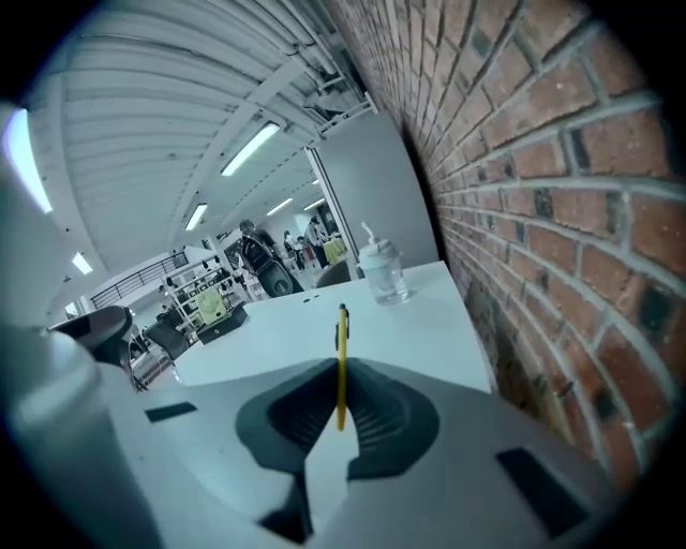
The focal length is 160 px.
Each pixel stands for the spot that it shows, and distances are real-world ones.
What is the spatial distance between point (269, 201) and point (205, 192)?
1934mm

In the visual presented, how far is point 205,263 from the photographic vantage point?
379.6 cm

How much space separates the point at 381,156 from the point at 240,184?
3803 mm

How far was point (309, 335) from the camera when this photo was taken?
1.323 feet

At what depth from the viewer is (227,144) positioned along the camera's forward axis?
5.685ft

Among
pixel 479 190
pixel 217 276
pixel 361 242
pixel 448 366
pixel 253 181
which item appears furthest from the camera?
pixel 217 276

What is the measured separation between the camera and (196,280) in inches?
148.23

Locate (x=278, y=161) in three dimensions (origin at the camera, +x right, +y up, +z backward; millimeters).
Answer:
(-1469, 2565, -2998)

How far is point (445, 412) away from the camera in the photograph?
0.419ft

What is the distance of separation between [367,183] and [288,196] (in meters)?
4.334

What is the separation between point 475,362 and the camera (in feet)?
0.548

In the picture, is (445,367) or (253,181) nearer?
(445,367)

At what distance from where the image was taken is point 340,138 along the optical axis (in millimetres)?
793

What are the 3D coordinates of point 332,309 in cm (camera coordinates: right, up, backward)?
(-3.6, -9.7, -48.8)

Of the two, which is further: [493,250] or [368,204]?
[368,204]

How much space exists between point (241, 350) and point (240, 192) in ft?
14.493

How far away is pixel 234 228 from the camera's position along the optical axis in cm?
415.0
